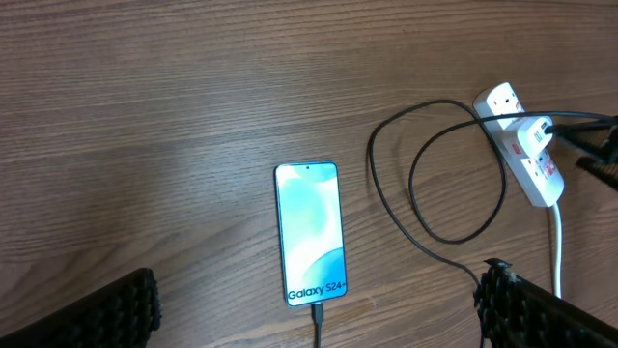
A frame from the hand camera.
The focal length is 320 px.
fingertips to the phone @ (305,180): 26.5 centimetres.
